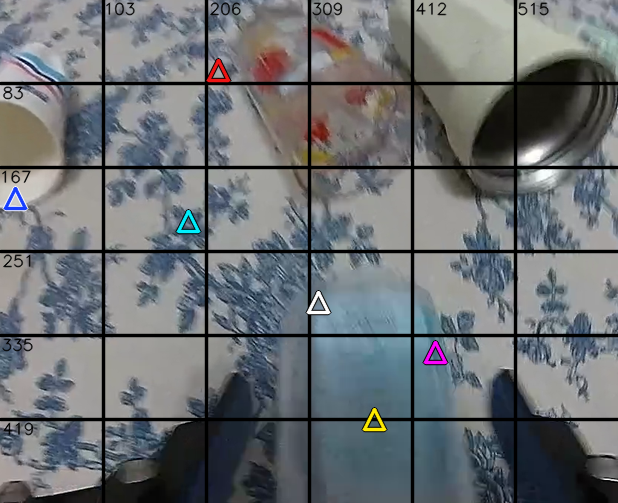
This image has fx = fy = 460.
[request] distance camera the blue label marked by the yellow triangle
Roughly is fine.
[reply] 11 cm
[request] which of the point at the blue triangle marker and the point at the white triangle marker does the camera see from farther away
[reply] the point at the blue triangle marker
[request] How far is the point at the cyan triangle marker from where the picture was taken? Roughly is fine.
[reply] 21 cm
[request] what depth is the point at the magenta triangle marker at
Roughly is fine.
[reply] 12 cm
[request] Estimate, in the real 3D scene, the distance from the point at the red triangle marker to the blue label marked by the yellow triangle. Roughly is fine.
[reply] 25 cm
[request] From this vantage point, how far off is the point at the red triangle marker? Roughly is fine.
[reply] 28 cm
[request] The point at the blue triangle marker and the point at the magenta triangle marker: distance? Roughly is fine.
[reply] 23 cm
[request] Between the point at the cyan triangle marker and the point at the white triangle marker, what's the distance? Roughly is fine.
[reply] 10 cm
